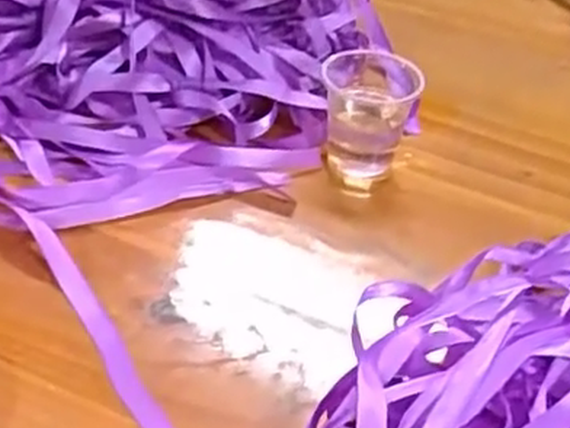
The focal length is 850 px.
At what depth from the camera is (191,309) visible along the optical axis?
35.4cm

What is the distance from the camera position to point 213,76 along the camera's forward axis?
1.470 feet

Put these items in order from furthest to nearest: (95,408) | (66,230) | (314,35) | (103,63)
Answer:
(314,35), (103,63), (66,230), (95,408)

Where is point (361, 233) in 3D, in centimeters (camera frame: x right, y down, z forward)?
(3.7, 0.9, 40.5)

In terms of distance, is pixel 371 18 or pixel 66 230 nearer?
pixel 66 230

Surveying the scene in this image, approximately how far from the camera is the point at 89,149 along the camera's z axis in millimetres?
426

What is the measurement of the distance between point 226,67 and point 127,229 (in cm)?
10.9

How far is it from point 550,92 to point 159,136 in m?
0.263

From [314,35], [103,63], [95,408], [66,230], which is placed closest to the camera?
[95,408]

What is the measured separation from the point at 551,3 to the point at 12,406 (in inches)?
20.36

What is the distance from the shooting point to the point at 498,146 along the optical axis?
0.477 m

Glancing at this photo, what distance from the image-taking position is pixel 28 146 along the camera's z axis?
16.73 inches

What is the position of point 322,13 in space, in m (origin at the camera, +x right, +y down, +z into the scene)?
(0.021, -0.114, 0.485)

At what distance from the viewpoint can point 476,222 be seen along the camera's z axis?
0.424 m

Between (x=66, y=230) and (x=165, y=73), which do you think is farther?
(x=165, y=73)

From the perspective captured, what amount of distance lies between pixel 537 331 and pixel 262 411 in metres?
0.107

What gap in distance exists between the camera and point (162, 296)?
0.358 m

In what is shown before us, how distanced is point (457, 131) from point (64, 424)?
0.281 meters

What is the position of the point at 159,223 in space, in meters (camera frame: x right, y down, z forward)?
(-0.059, 0.004, 0.398)

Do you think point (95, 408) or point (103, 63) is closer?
point (95, 408)

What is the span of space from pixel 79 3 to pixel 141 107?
0.060 meters

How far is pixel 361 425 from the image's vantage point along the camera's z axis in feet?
0.906

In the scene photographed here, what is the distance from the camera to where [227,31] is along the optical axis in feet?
1.498
